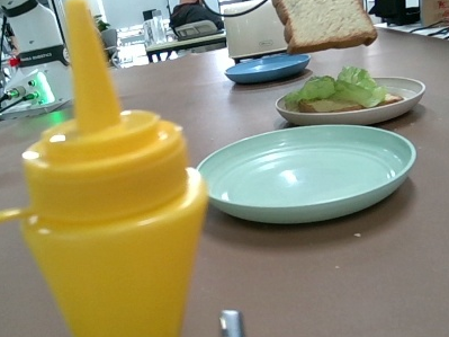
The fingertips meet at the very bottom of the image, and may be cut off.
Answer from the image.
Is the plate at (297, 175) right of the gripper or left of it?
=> Right, that's it.
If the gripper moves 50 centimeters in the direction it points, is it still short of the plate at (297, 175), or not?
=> nope
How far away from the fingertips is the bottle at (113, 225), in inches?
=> The gap is 4.3 inches.
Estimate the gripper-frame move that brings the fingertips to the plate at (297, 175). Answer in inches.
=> It's 3.8 inches to the right, 1.3 inches up and 10.3 inches forward.
